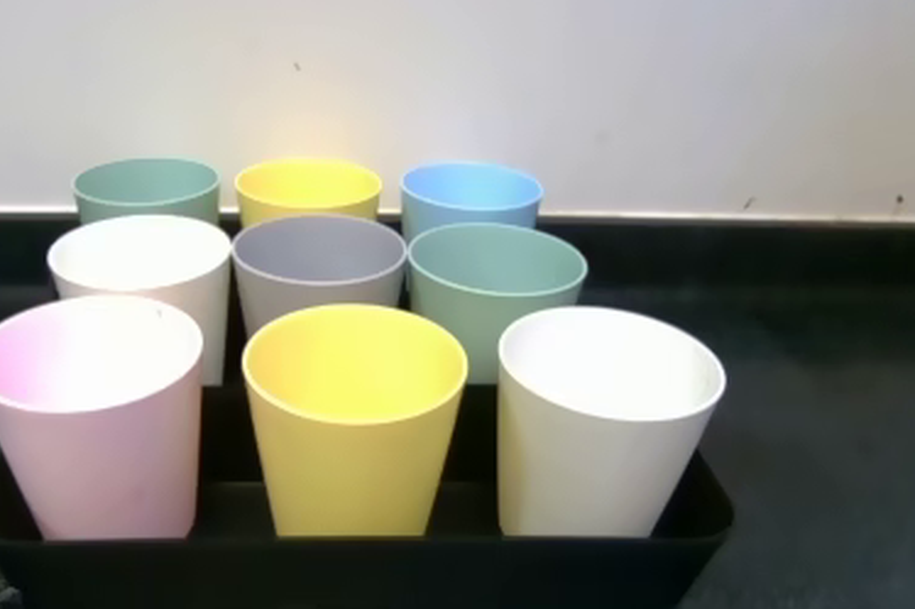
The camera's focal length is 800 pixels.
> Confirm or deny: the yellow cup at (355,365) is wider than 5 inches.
No.
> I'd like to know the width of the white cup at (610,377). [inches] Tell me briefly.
2.8 inches wide.
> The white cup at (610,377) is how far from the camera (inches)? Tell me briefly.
Maybe 12.2 inches.
